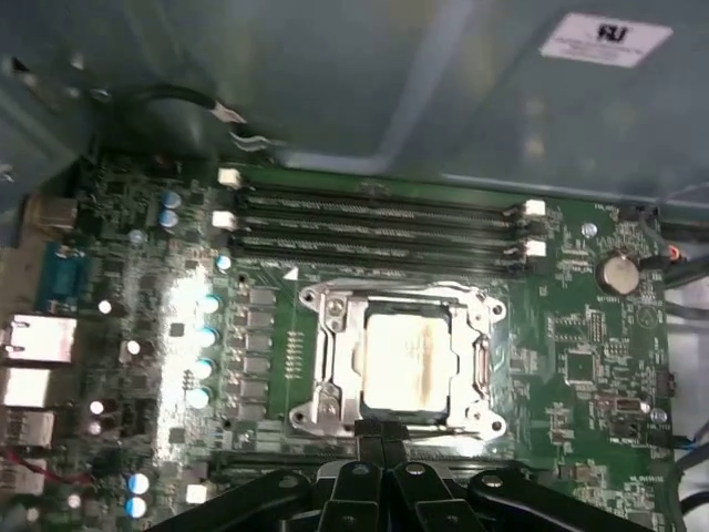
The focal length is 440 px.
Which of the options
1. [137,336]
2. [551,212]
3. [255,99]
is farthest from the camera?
[551,212]

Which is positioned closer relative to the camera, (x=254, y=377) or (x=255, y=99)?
(x=255, y=99)

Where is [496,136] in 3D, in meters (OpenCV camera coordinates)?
(0.060, -0.056, 0.183)

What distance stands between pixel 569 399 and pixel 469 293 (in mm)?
75

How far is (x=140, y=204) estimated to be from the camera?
0.211 metres

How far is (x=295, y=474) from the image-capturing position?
0.355 ft

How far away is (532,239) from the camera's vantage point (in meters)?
0.215

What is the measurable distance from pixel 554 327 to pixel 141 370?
8.02 inches

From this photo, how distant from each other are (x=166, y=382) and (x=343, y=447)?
0.087 metres

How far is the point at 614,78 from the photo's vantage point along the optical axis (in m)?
0.140

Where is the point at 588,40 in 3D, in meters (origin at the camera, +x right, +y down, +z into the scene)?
(0.067, -0.066, 0.124)

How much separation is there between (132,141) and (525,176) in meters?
0.190

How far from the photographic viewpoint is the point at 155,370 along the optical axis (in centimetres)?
19.9

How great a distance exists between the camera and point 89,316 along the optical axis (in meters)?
0.194

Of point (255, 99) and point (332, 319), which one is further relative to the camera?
point (332, 319)

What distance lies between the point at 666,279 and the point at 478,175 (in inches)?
5.15

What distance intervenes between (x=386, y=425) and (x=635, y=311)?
163 mm

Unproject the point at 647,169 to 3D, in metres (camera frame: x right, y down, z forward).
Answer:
(0.137, -0.048, 0.203)

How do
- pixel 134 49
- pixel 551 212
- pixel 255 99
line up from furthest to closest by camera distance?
pixel 551 212 > pixel 255 99 > pixel 134 49

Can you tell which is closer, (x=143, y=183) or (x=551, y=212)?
(x=143, y=183)

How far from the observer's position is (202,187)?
0.216 m

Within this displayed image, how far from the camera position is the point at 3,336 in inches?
6.52

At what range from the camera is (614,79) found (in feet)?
0.461
